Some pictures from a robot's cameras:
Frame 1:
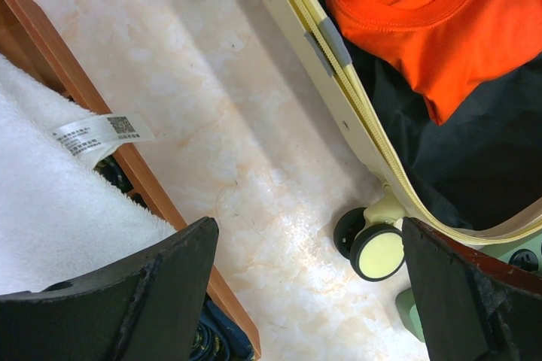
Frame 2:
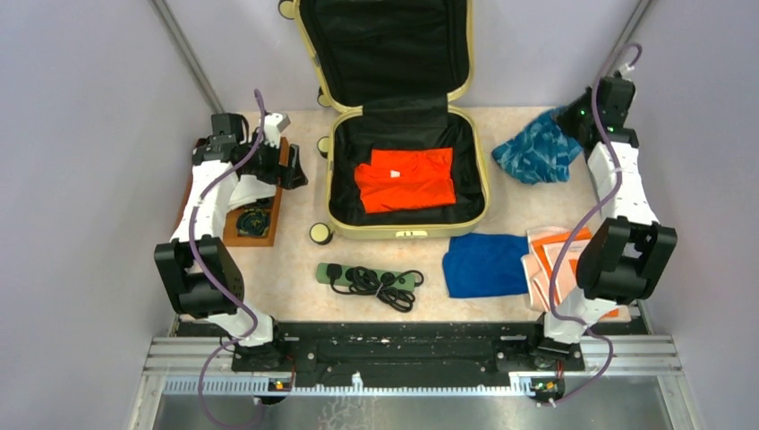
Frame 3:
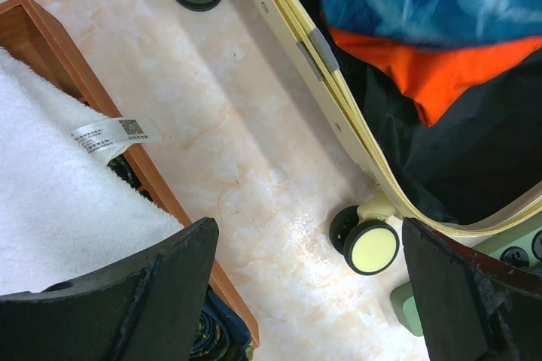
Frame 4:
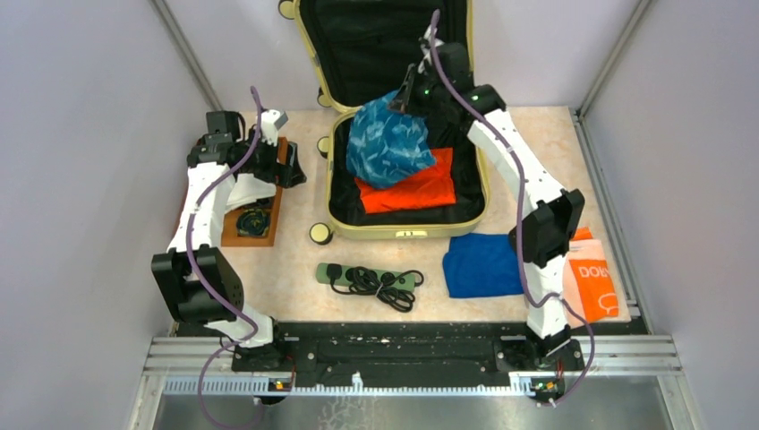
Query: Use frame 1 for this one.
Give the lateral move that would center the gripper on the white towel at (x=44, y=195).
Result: Roughly 150 millimeters to the left.
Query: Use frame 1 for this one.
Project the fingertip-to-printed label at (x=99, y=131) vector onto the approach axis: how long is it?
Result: About 85 millimeters, forward only.
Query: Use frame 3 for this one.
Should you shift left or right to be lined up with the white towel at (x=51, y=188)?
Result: Left, as far as I can tell.
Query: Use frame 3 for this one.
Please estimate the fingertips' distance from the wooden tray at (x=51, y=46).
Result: About 262 millimeters from the wooden tray at (x=51, y=46).
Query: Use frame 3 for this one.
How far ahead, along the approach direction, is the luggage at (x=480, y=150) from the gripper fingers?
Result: Roughly 166 millimeters.
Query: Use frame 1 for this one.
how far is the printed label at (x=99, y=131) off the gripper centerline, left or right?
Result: It's 142 millimeters to the left.
